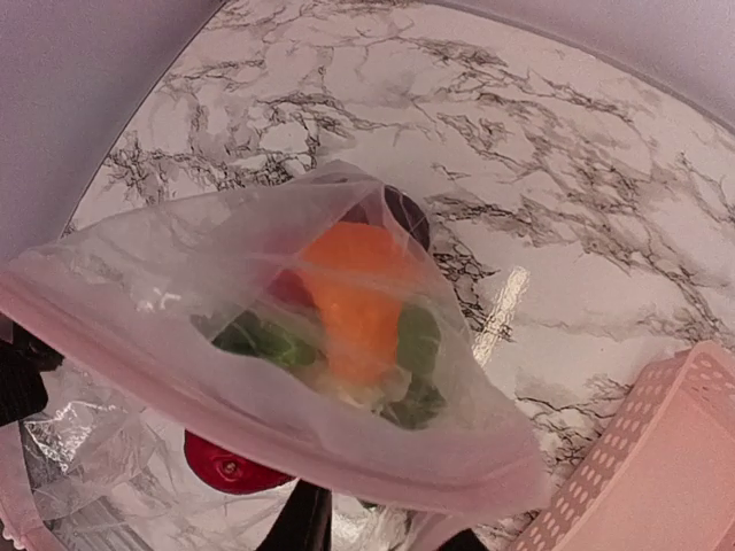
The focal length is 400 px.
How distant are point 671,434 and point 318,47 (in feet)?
1.759

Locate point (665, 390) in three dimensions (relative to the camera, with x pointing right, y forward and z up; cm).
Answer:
(20.0, 19.6, -7.7)

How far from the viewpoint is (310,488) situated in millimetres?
77

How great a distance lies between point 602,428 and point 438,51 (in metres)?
0.399

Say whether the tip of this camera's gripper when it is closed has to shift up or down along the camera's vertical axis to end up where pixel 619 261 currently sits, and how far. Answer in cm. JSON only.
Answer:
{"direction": "up", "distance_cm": 6.1}

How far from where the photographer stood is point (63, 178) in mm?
474

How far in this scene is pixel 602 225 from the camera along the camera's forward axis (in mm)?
297

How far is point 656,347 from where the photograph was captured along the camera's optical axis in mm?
262

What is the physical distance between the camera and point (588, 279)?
11.43 inches

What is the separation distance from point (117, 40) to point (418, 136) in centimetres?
47.6

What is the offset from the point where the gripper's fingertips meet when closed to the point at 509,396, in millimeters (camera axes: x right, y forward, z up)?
(117, 191, -45)

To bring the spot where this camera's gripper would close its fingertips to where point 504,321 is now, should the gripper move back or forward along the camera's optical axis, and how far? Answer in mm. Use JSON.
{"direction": "forward", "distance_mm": 206}

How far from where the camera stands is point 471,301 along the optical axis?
1.017ft

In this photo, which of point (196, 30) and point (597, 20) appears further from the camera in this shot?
point (196, 30)

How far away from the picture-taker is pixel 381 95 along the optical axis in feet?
1.241

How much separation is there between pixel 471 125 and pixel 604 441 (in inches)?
11.68

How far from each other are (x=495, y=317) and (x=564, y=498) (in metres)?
0.154

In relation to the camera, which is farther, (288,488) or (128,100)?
(128,100)

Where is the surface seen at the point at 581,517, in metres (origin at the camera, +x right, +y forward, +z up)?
(0.134, 0.180, -0.147)

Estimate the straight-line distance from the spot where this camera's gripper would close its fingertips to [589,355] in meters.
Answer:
0.260

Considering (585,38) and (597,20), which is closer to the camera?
(597,20)

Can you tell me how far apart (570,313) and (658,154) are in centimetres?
19.1

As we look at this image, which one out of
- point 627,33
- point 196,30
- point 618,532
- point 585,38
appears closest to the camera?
point 618,532

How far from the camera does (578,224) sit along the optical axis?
303mm

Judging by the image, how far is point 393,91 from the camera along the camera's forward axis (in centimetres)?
37.7

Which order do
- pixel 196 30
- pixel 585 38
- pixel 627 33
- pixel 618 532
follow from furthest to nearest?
pixel 196 30 > pixel 585 38 > pixel 627 33 > pixel 618 532

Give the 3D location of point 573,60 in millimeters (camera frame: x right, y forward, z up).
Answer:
(231, 340, 228)
